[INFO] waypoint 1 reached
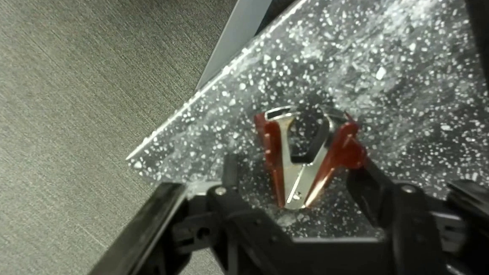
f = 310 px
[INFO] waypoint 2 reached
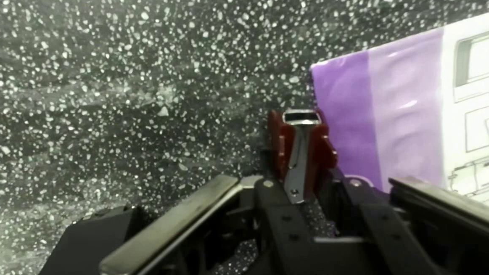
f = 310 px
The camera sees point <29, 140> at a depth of 16.5 cm.
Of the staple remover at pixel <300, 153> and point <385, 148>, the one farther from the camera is point <385, 148>.
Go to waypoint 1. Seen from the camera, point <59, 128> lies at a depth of 96.7 cm.
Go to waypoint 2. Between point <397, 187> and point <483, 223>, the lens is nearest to point <483, 223>.
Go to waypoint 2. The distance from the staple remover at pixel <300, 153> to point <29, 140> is 14.3 cm.
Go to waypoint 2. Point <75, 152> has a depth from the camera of 17.0 cm.
